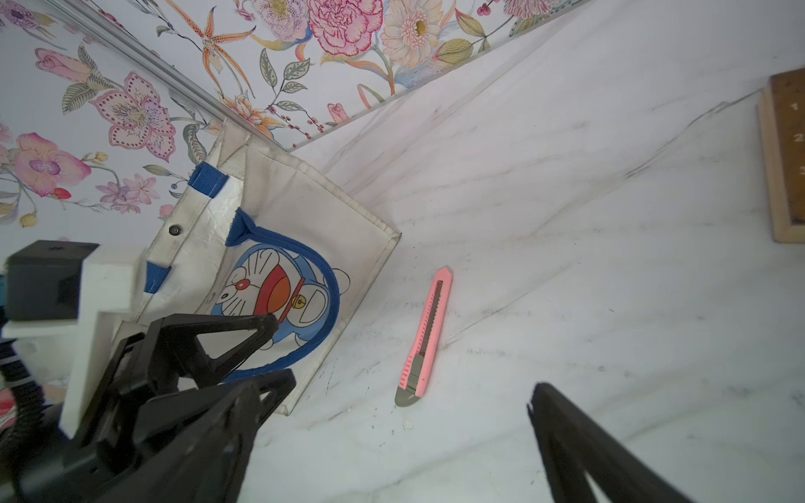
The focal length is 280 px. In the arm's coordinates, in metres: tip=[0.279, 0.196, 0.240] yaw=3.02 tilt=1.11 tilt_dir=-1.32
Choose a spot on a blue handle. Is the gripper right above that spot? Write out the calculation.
Blue handle: pixel (335, 300)
Going straight down, the gripper lands at: (543, 410)
Error right in the picture: about -0.210 m
Error up in the picture: about 0.116 m
Picture right, in the arm's axes = (cos(yaw), sin(yaw)) = (cos(3.02), sin(3.02)) = (-0.993, 0.121)
Picture up, in the arm's axes = (-sin(yaw), cos(yaw)) = (-0.121, -0.993)
Move = error right * picture right + error up * picture up = -0.210 * (-0.993, 0.121) + 0.116 * (-0.121, -0.993) = (0.194, -0.141) m
Target = tip + move = (0.279, 0.196) + (0.194, -0.141) = (0.473, 0.055) m
Distance to move = sqrt(0.194^2 + (-0.141)^2) = 0.240 m
Lined up (within 0.02 m)? 0.240 >= 0.02, so no
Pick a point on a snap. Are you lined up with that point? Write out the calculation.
Snap: pixel (176, 228)
Going straight down, the gripper lands at: (543, 410)
Error right in the picture: about -0.359 m
Error up in the picture: about 0.195 m
Picture right, in the arm's axes = (cos(yaw), sin(yaw)) = (cos(3.02), sin(3.02)) = (-0.993, 0.121)
Picture up, in the arm's axes = (-sin(yaw), cos(yaw)) = (-0.121, -0.993)
Move = error right * picture right + error up * picture up = -0.359 * (-0.993, 0.121) + 0.195 * (-0.121, -0.993) = (0.333, -0.237) m
Target = tip + move = (0.279, 0.196) + (0.333, -0.237) = (0.612, -0.041) m
Distance to move = sqrt(0.333^2 + (-0.237)^2) = 0.409 m
Lined up (within 0.02 m)? 0.409 >= 0.02, so no
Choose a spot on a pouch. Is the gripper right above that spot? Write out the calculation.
Pouch: pixel (278, 204)
Going straight down, the gripper lands at: (543, 410)
Error right in the picture: about -0.196 m
Error up in the picture: about 0.190 m
Picture right, in the arm's axes = (cos(yaw), sin(yaw)) = (cos(3.02), sin(3.02)) = (-0.993, 0.121)
Picture up, in the arm's axes = (-sin(yaw), cos(yaw)) = (-0.121, -0.993)
Move = error right * picture right + error up * picture up = -0.196 * (-0.993, 0.121) + 0.190 * (-0.121, -0.993) = (0.172, -0.212) m
Target = tip + move = (0.279, 0.196) + (0.172, -0.212) = (0.451, -0.016) m
Distance to move = sqrt(0.172^2 + (-0.212)^2) = 0.273 m
Lined up (within 0.02 m)? 0.273 >= 0.02, so no
